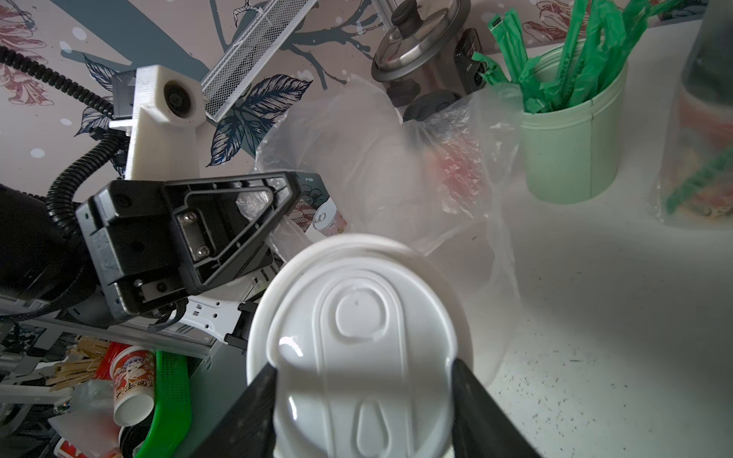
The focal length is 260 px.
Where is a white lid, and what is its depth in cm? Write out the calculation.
Position in the image: (362, 342)
Edge pixels: (250, 346), (469, 346)
Span in pixels = 469 − 250 = 219 px
Actual span ≈ 8.0 cm
Depth = focal length × actual span / span in pixels = 260 × 8.0 / 219 = 9.5 cm
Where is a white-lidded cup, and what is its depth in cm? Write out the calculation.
Position in the image: (133, 365)
Edge pixels: (132, 346), (132, 424)
Span in pixels = 424 − 346 = 78 px
Actual span ≈ 17.0 cm
Depth = focal length × actual span / span in pixels = 260 × 17.0 / 78 = 56.7 cm
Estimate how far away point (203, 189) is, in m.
0.153
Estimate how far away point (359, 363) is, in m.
0.090
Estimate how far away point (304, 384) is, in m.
0.089
